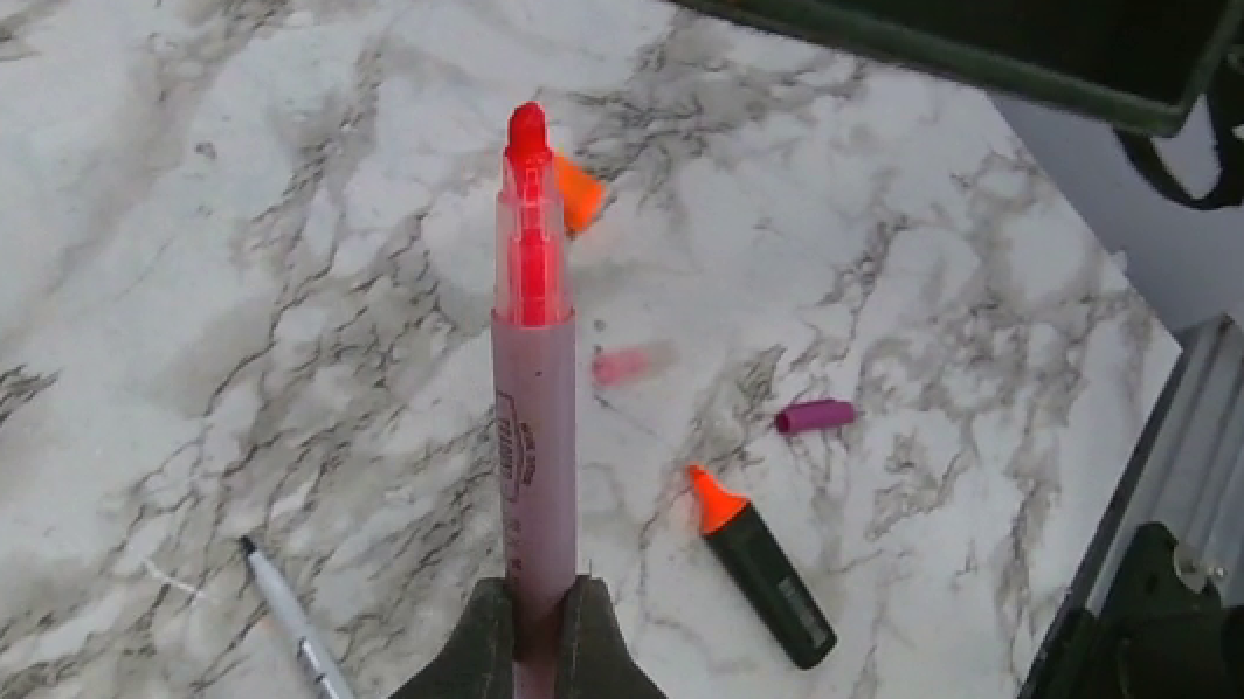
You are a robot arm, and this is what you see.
Input: Roughly how long would you say the black marker at pixel x=735, y=531 is in centimeters?
Output: 10
Input: Say which is nearer to the lens: the black marker at pixel x=735, y=531 or the pink pen at pixel x=531, y=300.
Output: pink pen
Input: Does the black marker at pixel x=735, y=531 surpass 4 centimeters in width? Yes or no?
Output: No.
Input: What's the camera depth reading for the silver pen at pixel x=335, y=695 in centimeters?
Output: 30
